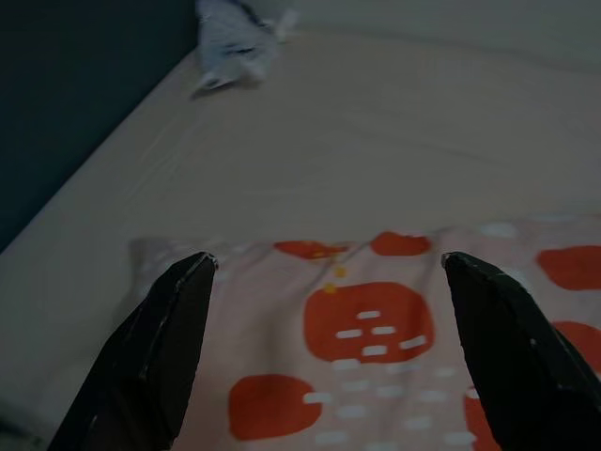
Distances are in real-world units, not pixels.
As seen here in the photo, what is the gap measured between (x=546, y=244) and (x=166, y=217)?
1.484 ft

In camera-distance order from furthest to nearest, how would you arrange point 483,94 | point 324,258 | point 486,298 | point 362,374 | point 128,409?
point 483,94 > point 324,258 > point 362,374 > point 486,298 > point 128,409

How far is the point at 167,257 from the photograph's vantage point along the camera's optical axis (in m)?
0.335

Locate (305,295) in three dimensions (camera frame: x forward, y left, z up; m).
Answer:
(0.283, -0.001, -0.053)

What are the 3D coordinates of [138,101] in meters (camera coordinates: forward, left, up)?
(0.742, 0.321, 0.237)

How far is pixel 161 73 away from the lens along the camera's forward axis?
78.7 cm

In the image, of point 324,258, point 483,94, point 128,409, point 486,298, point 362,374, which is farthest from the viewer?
point 483,94

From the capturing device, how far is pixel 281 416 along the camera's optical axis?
229mm

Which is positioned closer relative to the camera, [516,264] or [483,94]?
[516,264]

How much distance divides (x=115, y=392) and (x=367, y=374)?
0.203 m

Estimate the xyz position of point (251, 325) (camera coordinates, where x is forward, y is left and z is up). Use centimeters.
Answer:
(26.9, 3.7, -7.1)

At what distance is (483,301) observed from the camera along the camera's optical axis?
0.295ft

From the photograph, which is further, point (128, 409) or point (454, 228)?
point (454, 228)

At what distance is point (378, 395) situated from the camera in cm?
23.4

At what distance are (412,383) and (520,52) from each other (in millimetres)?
867

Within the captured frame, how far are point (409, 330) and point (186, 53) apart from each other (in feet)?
2.613

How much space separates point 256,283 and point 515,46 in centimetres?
84.7

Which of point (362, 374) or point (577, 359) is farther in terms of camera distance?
point (362, 374)

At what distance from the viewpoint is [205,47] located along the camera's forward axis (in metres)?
0.809

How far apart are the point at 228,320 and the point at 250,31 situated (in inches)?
29.33

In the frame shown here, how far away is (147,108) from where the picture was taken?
28.70 inches

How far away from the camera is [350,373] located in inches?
9.56

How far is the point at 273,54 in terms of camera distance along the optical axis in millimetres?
821
